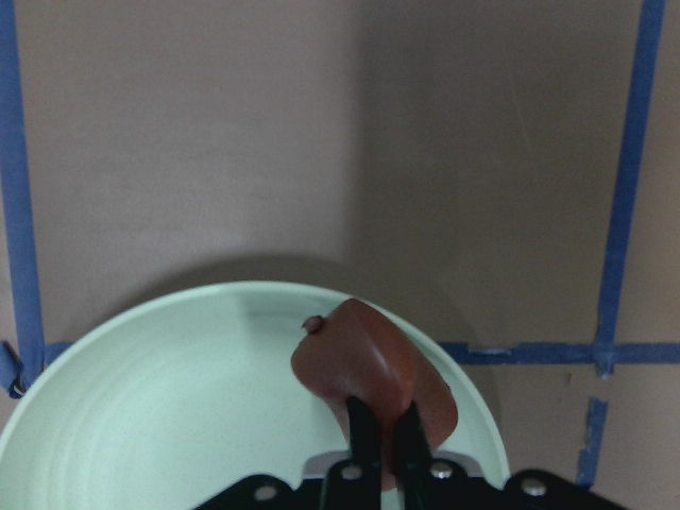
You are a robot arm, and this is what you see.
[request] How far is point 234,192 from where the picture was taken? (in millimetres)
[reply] 194 millimetres
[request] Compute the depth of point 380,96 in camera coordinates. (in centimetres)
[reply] 19.3 centimetres
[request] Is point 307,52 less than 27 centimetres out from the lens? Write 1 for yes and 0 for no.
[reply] 1
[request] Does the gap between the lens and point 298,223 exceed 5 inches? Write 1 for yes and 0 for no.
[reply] 1
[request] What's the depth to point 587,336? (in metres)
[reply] 0.219 metres
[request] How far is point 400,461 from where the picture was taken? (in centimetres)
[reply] 12.7 centimetres
